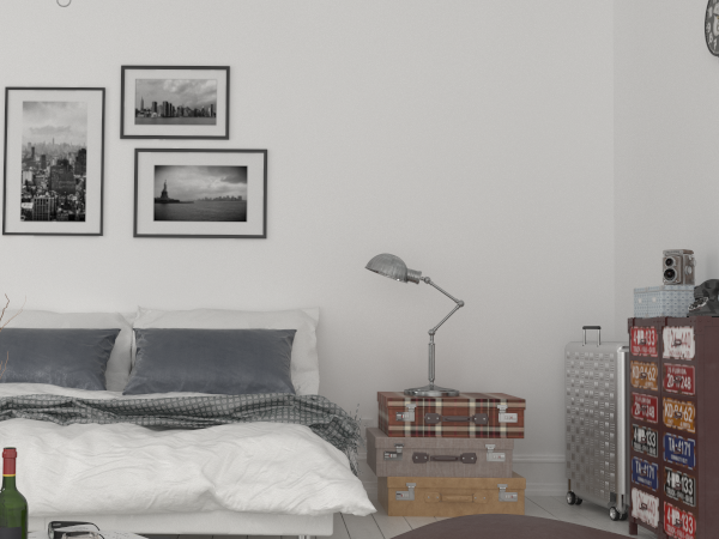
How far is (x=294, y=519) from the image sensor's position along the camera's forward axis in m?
3.41

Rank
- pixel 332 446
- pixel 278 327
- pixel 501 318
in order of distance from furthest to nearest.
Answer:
pixel 501 318 → pixel 278 327 → pixel 332 446

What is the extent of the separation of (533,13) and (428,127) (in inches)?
33.4

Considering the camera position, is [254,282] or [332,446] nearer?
[332,446]

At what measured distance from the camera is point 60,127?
5663mm

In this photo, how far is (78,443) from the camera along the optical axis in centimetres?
339

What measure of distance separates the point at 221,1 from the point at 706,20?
2.52 m

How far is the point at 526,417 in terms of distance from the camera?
5793 millimetres

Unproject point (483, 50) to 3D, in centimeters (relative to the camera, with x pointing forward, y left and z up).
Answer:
(588, -67, 119)

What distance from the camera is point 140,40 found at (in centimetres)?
573

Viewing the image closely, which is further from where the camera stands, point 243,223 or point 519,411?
point 243,223

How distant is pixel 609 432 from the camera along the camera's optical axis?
5080 millimetres

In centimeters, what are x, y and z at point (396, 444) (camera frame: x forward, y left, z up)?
(500, -17, -82)

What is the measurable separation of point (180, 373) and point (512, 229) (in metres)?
2.01

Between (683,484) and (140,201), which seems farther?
(140,201)

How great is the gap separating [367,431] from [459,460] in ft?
1.96

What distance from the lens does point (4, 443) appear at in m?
3.38

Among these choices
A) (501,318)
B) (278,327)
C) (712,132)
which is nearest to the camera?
(712,132)

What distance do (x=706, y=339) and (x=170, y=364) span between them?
2.37m

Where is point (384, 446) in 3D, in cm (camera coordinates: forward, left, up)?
(500, -11, -83)

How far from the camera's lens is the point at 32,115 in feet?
18.5

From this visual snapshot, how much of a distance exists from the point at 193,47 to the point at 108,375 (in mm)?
1854

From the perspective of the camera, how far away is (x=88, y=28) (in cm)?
571
